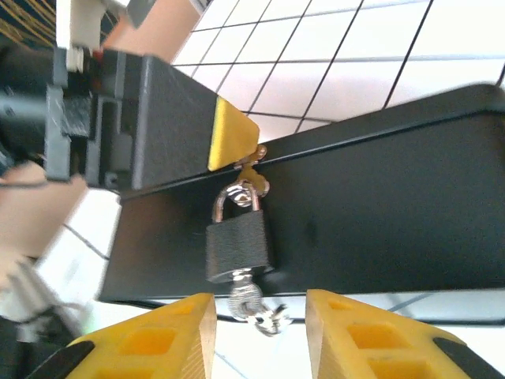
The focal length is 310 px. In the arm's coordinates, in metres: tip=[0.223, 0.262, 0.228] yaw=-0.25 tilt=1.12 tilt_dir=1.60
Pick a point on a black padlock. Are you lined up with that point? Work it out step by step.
Black padlock: pixel (238, 245)
Where the gripper would land if lowered straight down: (313, 330)
Gap right in the picture ≈ -0.027 m
Gap up in the picture ≈ 0.037 m
Picture right, in the arm's axes = (cos(yaw), sin(yaw)) = (cos(-0.25), sin(-0.25)) = (0.969, -0.247)
Picture up, in the arm's axes = (-sin(yaw), cos(yaw)) = (0.247, 0.969)
Move = gap right × picture right + gap up × picture up = -0.027 × (0.969, -0.247) + 0.037 × (0.247, 0.969) = (-0.017, 0.043) m
Goal = tip + move = (0.223, 0.262) + (-0.017, 0.043) = (0.206, 0.305) m
Distance to move = √((-0.017)² + 0.043²) = 0.046 m
Lined up (within 0.02 m)? 0.046 ≥ 0.02, so no
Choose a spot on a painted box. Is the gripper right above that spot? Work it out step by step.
Painted box: pixel (379, 181)
Where the gripper would land if lowered straight down: (313, 330)
Gap right in the picture ≈ 0.039 m
Gap up in the picture ≈ 0.055 m
Picture right, in the arm's axes = (cos(yaw), sin(yaw)) = (cos(-0.25), sin(-0.25)) = (0.969, -0.247)
Picture up, in the arm's axes = (-sin(yaw), cos(yaw)) = (0.247, 0.969)
Move = gap right × picture right + gap up × picture up = 0.039 × (0.969, -0.247) + 0.055 × (0.247, 0.969) = (0.051, 0.044) m
Goal = tip + move = (0.223, 0.262) + (0.051, 0.044) = (0.274, 0.306) m
Distance to move = √(0.051² + 0.044²) = 0.067 m
Lined up (within 0.02 m)? 0.067 ≥ 0.02, so no
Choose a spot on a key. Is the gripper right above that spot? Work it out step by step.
Key: pixel (246, 297)
Where the gripper would land if lowered straight down: (313, 330)
Gap right in the picture ≈ -0.025 m
Gap up in the picture ≈ 0.014 m
Picture right, in the arm's axes = (cos(yaw), sin(yaw)) = (cos(-0.25), sin(-0.25)) = (0.969, -0.247)
Picture up, in the arm's axes = (-sin(yaw), cos(yaw)) = (0.247, 0.969)
Move = gap right × picture right + gap up × picture up = -0.025 × (0.969, -0.247) + 0.014 × (0.247, 0.969) = (-0.021, 0.020) m
Goal = tip + move = (0.223, 0.262) + (-0.021, 0.020) = (0.202, 0.282) m
Distance to move = √((-0.021)² + 0.020²) = 0.029 m
Lined up (within 0.02 m)? 0.029 ≥ 0.02, so no
